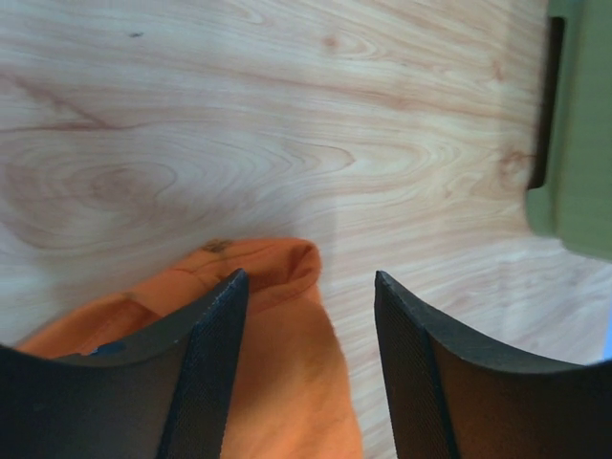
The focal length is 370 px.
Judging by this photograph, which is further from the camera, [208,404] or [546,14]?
[546,14]

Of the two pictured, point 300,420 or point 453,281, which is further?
point 453,281

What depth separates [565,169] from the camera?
0.277 m

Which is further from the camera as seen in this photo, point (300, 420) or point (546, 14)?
point (546, 14)

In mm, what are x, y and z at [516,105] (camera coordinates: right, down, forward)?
(152, -94, 275)

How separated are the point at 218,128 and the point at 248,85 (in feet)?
0.070

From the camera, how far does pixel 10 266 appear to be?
110 millimetres

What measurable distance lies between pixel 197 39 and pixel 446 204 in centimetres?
17.6

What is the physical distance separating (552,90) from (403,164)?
0.639 ft

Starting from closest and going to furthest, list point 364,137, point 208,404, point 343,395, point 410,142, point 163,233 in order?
point 208,404 < point 163,233 < point 343,395 < point 364,137 < point 410,142

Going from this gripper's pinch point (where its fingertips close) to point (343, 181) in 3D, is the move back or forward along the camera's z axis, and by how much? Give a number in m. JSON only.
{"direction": "forward", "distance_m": 0.036}

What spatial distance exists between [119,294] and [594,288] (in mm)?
555

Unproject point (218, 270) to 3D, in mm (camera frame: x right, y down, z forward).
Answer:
(-35, 14, 141)

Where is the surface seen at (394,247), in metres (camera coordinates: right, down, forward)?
(0.048, 0.009, 0.217)

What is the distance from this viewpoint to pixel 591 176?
10.35 inches

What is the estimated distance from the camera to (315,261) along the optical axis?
0.156m

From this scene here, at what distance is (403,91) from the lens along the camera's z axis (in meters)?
0.199

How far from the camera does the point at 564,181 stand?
27.8 cm

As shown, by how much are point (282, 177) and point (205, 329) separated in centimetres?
8.7

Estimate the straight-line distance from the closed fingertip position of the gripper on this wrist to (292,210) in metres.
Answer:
0.037

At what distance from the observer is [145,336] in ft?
0.276

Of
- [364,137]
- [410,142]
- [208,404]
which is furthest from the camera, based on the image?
[410,142]

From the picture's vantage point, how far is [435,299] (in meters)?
0.253

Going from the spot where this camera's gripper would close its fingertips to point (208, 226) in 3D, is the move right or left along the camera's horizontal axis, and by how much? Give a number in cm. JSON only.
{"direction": "left", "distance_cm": 3.9}

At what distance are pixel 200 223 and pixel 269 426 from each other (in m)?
0.080

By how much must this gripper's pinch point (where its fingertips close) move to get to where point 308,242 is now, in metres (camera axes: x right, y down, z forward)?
(-0.001, -0.016, 0.006)

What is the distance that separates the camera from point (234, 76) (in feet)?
0.466
